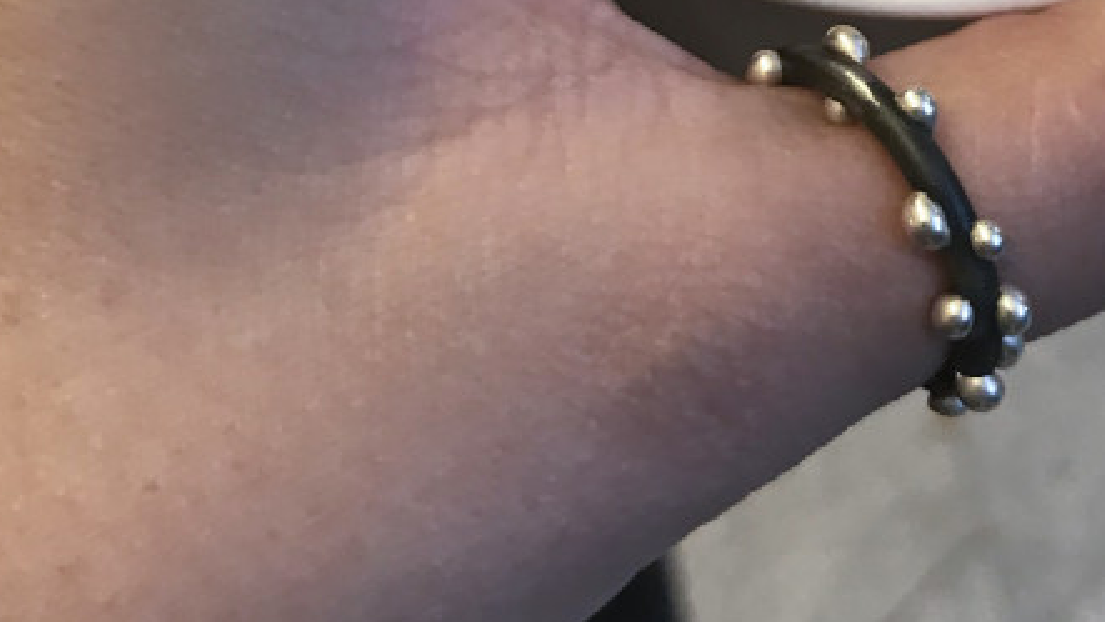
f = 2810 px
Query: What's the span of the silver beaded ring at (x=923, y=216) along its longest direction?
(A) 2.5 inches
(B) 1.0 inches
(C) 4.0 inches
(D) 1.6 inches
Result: B
